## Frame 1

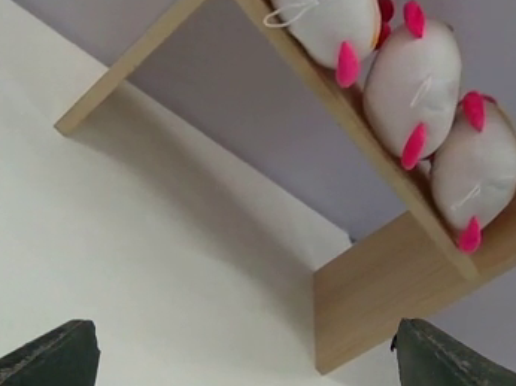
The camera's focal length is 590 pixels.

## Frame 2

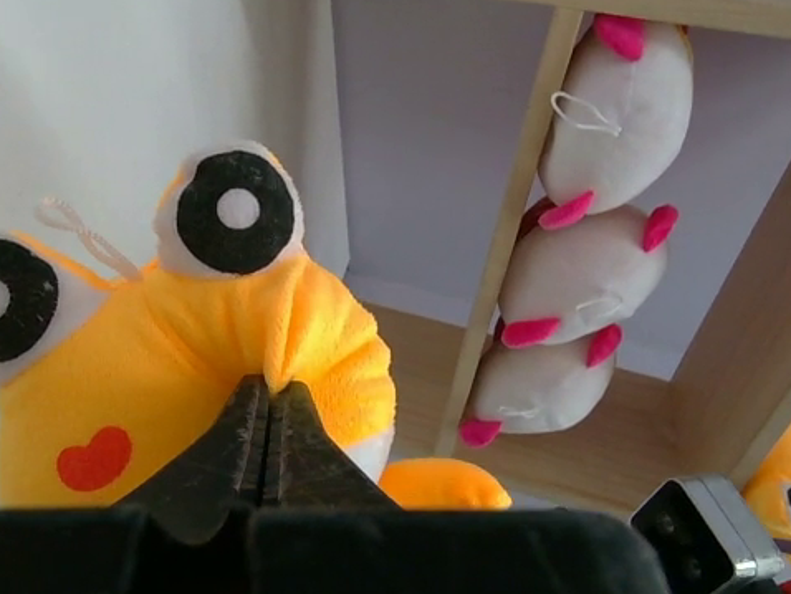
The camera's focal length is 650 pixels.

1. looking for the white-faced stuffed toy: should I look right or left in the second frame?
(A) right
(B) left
A
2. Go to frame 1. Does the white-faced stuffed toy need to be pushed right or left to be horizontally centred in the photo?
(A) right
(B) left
B
